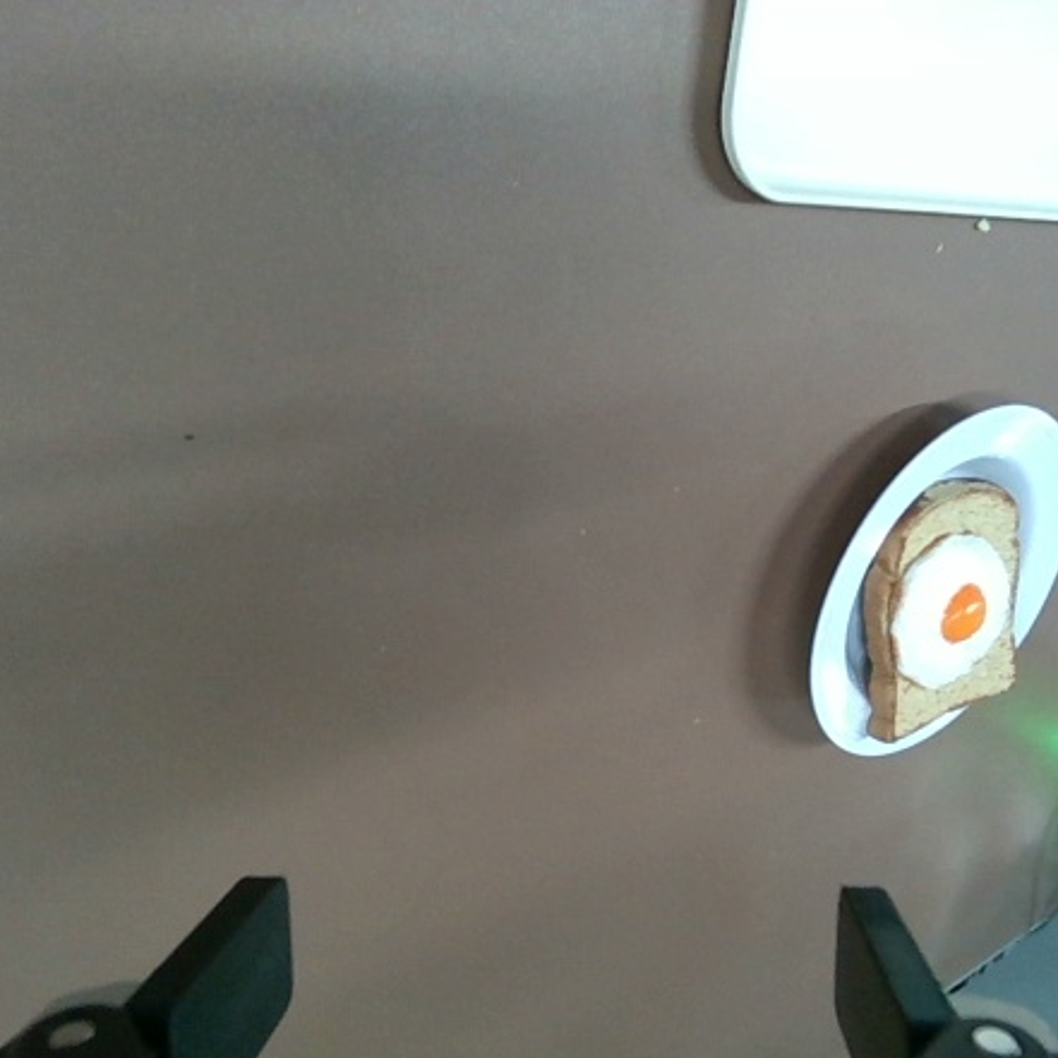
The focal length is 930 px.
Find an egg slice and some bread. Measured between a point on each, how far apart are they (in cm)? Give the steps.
Egg slice: pixel (956, 588), depth ≈ 51.9 cm
Bread: pixel (960, 505), depth ≈ 51.6 cm
Difference across the image ≈ 4.7 cm
Depth difference = 51.9 - 51.6 = 0.3 cm
Distance = √(difference across the image² + depth difference²) = √(4.7² + 0.3²) = 4.7 cm
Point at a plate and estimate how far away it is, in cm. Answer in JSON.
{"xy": [1013, 445], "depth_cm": 51.7}
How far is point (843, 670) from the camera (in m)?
0.518
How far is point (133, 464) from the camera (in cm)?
28.6
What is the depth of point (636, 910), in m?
0.547
